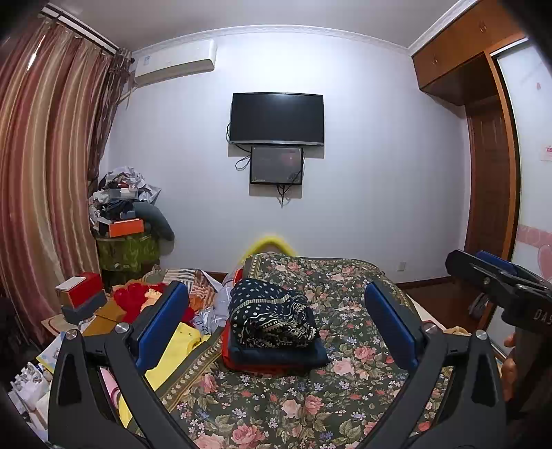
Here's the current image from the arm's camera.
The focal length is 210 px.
1. Let me know the depth of pixel (255,55).
The camera sees pixel (255,55) at a depth of 1.39 m.
2. Pixel (314,138) is how far from the camera?
The distance between the camera and pixel (314,138) comes out to 1.47 m.
3. dist pixel (273,81) to pixel (326,98)?
The segment joining pixel (273,81) and pixel (326,98) has a length of 0.46 m.
4. What's the distance to pixel (159,210) from the camera position?
The camera sees pixel (159,210) at a depth of 1.50 m.
5. Estimate the distance between the camera and pixel (357,92).
The camera depth at pixel (357,92) is 1.45 m.
6. Camera-to-pixel (273,81) range?
Measured from the camera, pixel (273,81) is 1.44 m away.
7. What's the distance from my viewpoint to pixel (424,181)?
Looking through the camera, pixel (424,181) is about 1.58 m away.
